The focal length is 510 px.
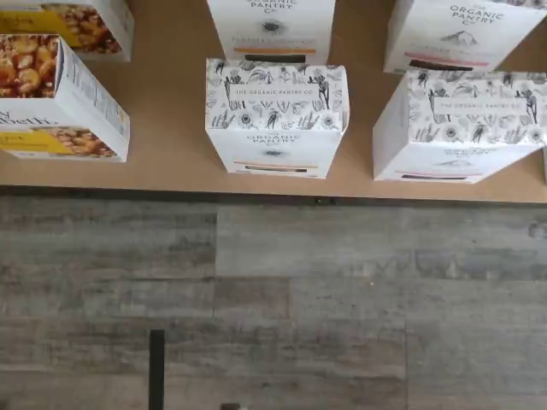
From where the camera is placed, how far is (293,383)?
65.5 cm

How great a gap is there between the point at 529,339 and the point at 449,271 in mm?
129

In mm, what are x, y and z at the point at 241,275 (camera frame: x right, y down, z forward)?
(-52, 80, 677)

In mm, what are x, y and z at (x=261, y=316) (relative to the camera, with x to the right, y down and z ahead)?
(-24, 132, 668)

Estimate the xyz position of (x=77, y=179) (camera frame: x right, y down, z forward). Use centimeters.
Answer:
(-24.5, -4.2, 62.4)

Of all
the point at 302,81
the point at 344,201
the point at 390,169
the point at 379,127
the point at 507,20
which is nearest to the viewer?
the point at 302,81

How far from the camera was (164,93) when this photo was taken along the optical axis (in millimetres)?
638

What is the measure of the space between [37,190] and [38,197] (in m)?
0.029

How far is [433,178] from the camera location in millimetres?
579

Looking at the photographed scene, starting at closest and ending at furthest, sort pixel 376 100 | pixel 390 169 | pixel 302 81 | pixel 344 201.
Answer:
pixel 302 81
pixel 390 169
pixel 376 100
pixel 344 201

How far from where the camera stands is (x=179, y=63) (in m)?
0.644

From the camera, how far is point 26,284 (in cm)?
67.7

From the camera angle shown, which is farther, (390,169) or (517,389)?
(517,389)

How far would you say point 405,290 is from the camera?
2.201ft

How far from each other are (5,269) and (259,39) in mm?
444

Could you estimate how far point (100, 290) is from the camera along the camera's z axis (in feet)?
2.215

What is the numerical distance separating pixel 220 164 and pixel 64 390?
34.9 cm

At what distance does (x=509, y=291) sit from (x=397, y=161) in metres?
0.280

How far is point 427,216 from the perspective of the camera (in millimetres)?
687

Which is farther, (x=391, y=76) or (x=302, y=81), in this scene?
(x=391, y=76)

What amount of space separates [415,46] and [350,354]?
37.7cm

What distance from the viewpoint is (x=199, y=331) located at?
2.184 feet

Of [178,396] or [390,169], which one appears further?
[178,396]
